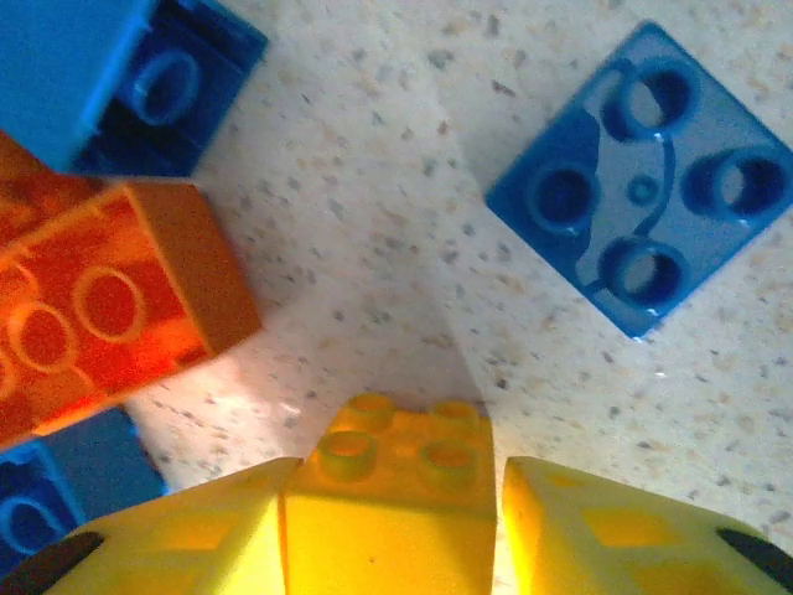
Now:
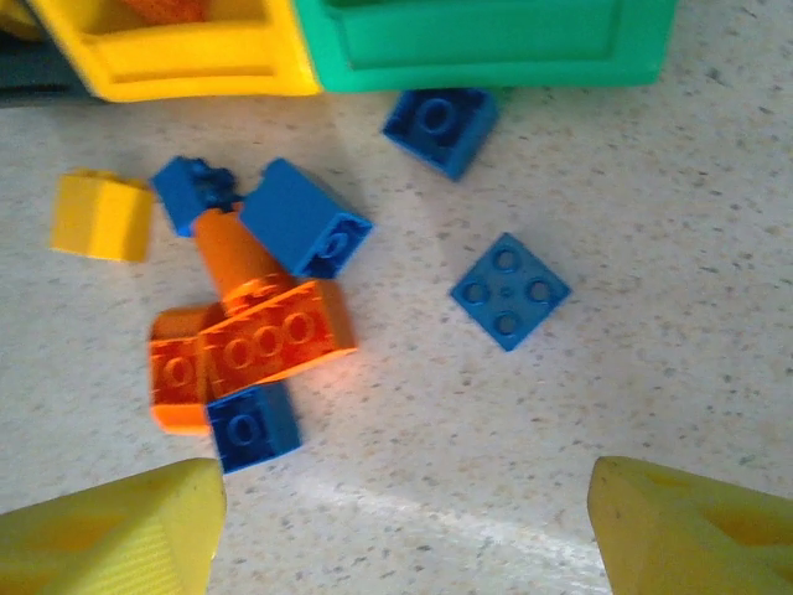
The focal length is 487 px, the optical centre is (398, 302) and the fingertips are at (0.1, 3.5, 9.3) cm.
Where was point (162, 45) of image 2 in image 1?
out of view
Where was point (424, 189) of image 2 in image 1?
out of view
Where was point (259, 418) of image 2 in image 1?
[55, 500]
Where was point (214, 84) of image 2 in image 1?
out of view
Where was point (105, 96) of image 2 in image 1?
out of view
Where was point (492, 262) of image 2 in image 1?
[609, 112]
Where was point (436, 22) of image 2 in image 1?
out of view
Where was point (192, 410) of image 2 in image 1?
out of view
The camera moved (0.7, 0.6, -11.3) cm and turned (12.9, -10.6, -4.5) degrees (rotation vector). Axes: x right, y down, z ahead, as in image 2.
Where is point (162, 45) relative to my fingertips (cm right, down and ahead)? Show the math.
In image 1: out of view, so can't triangulate
Depth ≈ 20.1 cm
Right of the camera ≈ -9.9 cm
Down from the camera ≈ -10.8 cm
Offset = (right, down, depth) - fingertips = (-9.9, -10.8, 20.1) - (0.1, 3.5, 9.3) = (-10.0, -14.3, 10.8) cm
Would the fingertips close on that exact spot? no
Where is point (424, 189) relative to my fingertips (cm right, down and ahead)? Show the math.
In image 1: out of view, so can't triangulate
Depth ≈ 20.5 cm
Right of the camera = (x - centre x) * depth / focal length = (424 - 398) * 20.5 / 487 = 1.1 cm
Down from the camera = (y - centre y) * depth / focal length = (189 - 302) * 20.5 / 487 = -4.8 cm
Offset = (right, down, depth) - fingertips = (1.1, -4.8, 20.5) - (0.1, 3.5, 9.3) = (1.0, -8.3, 11.2) cm
Would the fingertips close on that exact spot? no
